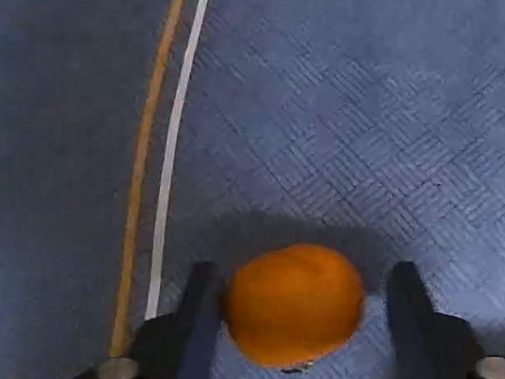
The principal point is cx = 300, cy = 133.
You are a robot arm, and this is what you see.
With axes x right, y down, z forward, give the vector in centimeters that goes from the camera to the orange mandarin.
(-0.1, 3.5, 10.9)
